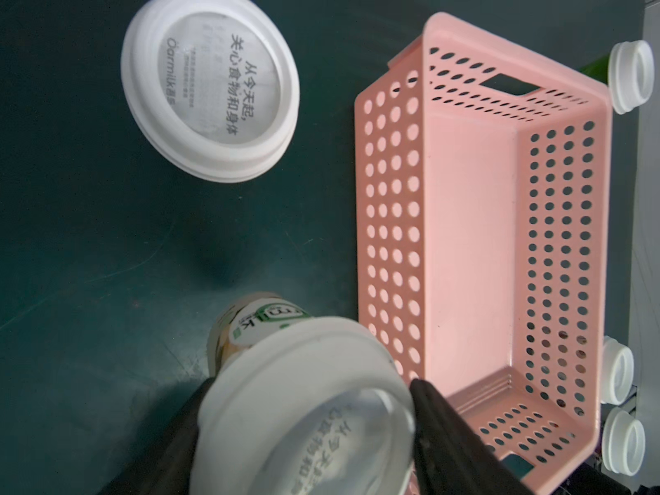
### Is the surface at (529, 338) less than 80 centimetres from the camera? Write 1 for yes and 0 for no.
1

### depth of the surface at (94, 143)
Around 14.5 centimetres.

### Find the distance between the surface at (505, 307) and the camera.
The surface at (505, 307) sits about 34.6 centimetres away.

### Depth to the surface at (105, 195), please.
It's 14.9 centimetres away.

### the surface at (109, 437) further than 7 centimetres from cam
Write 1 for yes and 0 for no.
1

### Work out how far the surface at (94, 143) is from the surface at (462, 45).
About 21.9 centimetres, straight-line.

